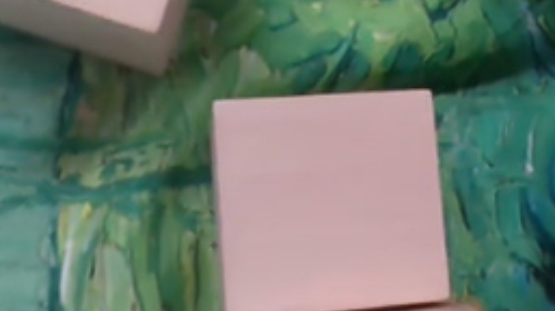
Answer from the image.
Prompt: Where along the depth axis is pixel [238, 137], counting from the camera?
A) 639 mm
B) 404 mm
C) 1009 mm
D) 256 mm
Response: D

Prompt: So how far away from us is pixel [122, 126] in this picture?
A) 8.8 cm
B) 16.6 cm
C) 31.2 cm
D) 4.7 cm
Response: C

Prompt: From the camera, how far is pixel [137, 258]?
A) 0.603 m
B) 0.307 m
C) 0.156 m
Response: B

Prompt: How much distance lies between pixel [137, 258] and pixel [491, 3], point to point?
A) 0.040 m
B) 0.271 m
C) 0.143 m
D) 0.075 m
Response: C

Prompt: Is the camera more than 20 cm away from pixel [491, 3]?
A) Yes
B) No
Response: A

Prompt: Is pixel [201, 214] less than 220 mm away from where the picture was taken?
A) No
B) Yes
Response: A

